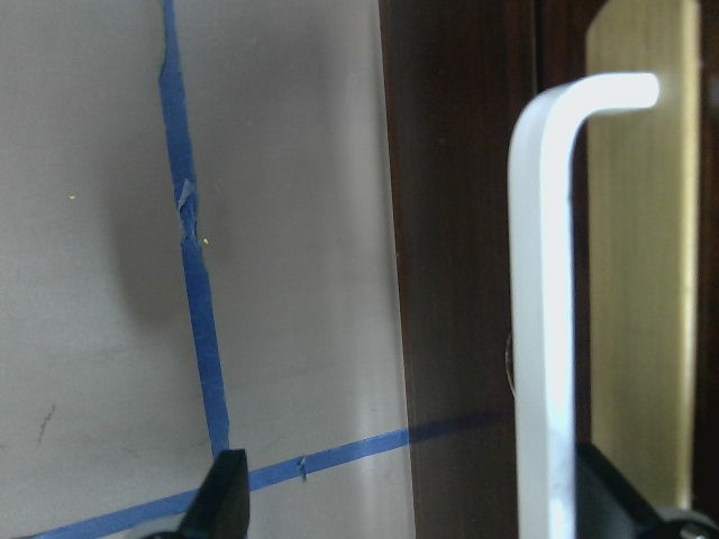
- Ranking the point at (561, 503) and the point at (163, 246) by distance from the camera, which comes out farther?
- The point at (163, 246)
- What is the depth value of the point at (366, 407)?
- 281 millimetres
- Need to know the nearer one: the point at (473, 521) or the point at (324, 395).
- The point at (473, 521)
- What's the depth of the point at (594, 52) in this frame?
- 136 millimetres
- What's the range from the camera to the point at (249, 46)?
- 238 millimetres
